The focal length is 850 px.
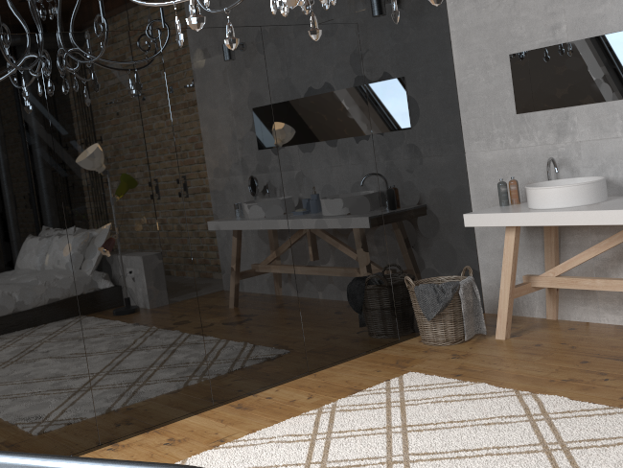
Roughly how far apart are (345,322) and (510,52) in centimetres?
199

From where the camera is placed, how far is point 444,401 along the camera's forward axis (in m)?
4.13

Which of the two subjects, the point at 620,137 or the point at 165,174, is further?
the point at 620,137

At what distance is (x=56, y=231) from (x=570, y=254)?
3.11m

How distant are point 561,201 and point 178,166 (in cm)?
211

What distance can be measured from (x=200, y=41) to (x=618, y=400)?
8.80ft

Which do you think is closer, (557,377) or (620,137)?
(557,377)

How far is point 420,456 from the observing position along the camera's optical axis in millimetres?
3474

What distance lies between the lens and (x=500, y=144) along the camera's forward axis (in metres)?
5.56

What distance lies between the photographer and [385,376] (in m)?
4.70

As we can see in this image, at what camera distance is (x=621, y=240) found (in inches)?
187

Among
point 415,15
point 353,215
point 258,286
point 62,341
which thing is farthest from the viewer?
point 415,15

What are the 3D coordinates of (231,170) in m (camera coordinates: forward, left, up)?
(4.58, 0.43, 0.35)

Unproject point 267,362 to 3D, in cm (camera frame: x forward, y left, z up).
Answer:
(473, 24, -71)

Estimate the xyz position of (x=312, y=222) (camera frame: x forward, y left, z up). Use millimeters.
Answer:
(4944, -7, 70)

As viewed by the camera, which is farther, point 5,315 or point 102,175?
point 102,175

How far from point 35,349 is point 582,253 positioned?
303cm

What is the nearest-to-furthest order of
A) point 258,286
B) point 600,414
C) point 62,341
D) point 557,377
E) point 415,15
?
point 600,414 → point 62,341 → point 557,377 → point 258,286 → point 415,15

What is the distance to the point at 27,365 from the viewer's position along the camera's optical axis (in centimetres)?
385

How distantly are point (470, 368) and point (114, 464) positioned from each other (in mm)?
2780

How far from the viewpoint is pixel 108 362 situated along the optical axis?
162 inches

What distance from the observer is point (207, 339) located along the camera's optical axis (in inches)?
176

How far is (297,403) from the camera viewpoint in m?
4.42
